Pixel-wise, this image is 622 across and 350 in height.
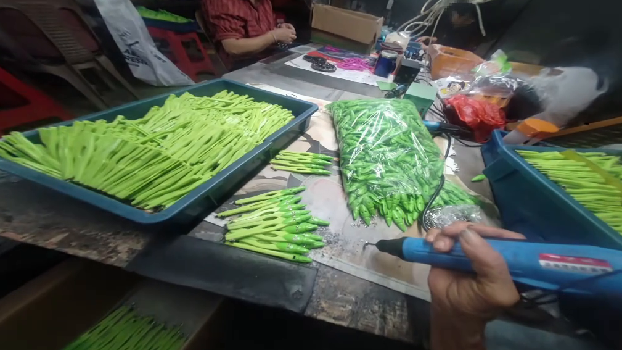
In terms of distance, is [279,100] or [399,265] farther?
[279,100]

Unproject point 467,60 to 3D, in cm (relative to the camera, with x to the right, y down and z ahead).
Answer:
(103.3, -100.5, 110.2)

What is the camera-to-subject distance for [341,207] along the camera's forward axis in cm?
34.7

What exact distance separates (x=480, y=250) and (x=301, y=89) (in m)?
0.763

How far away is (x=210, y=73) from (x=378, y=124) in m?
2.397

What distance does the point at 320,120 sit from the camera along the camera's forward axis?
0.544 m

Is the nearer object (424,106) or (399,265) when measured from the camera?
(399,265)

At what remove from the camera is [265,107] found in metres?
0.482

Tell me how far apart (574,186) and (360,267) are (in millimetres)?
332

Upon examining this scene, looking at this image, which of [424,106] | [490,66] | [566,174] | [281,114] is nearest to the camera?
[566,174]

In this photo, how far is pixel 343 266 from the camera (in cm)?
27.7

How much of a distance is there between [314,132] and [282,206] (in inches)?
11.09

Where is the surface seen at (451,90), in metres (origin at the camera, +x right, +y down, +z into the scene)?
(0.615, -0.489, 0.749)

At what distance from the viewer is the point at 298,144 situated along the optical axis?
1.540 ft

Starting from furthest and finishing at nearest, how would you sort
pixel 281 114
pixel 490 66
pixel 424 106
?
1. pixel 490 66
2. pixel 424 106
3. pixel 281 114

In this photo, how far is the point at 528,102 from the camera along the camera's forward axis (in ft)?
1.869

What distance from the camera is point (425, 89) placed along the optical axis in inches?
22.17

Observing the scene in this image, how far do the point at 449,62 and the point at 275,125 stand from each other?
1551 mm

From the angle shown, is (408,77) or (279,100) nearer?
(279,100)

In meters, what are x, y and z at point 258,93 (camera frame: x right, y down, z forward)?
(-0.136, -0.285, 0.521)

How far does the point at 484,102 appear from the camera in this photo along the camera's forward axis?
0.590 m

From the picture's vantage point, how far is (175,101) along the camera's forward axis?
0.422m

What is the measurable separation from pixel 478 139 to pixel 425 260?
753 millimetres
